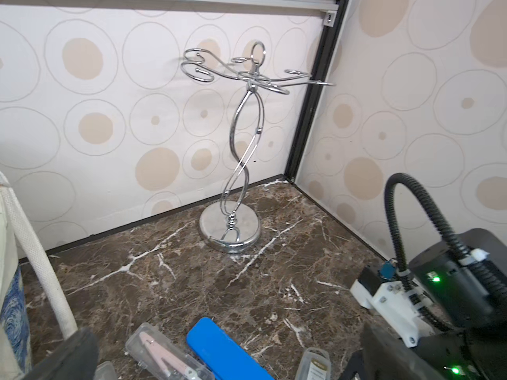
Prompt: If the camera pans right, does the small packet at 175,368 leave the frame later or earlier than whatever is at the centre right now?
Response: earlier

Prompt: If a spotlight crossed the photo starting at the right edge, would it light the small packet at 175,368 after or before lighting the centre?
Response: after

